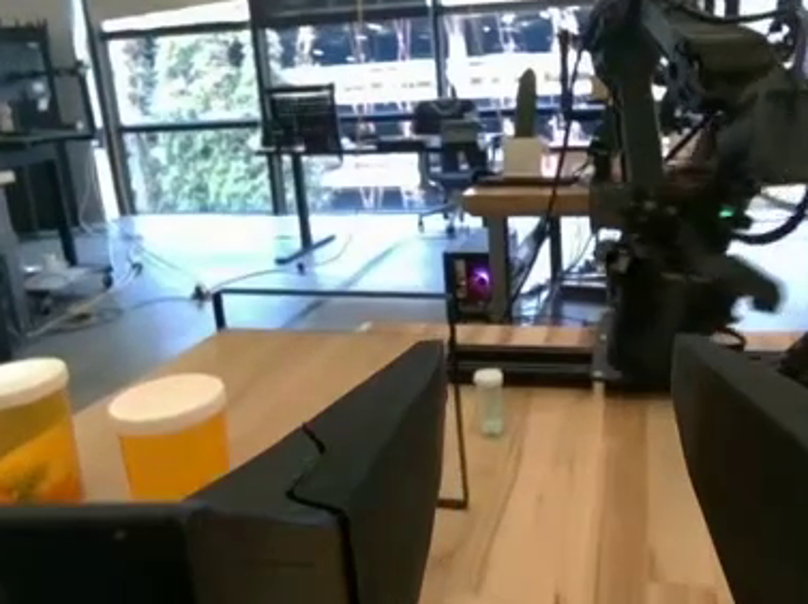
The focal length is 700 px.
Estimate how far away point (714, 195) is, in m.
0.51
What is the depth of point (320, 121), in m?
3.94
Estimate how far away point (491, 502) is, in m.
0.56
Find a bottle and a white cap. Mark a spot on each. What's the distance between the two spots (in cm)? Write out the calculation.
Bottle: at (489, 380), depth ≈ 66.6 cm
White cap: at (170, 403), depth ≈ 28.4 cm
Gap in the image plane ≈ 14.3 cm
Depth gap = 66.6 − 28.4 = 38.2 cm
Straight-line distance = √(gap in the image plane² + depth gap²) = √(14.3² + 38.2²) = 40.8 cm
